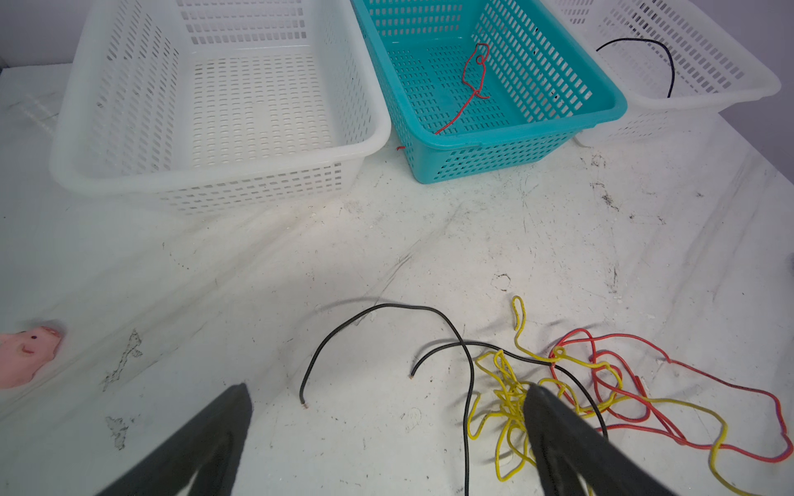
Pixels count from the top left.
Operator: left or right of the gripper, the teal basket @ (x=547, y=87)? Reply in plain English.
Robot: Aligning the TCP with the teal basket @ (x=547, y=87) requires a shift to the right.
Operator: Say the depth of the teal basket @ (x=547, y=87). (Unit: millimeters) Roughly is fine. Reply in plain English.
Robot: In camera coordinates, the teal basket @ (x=547, y=87) has a depth of 386 mm.
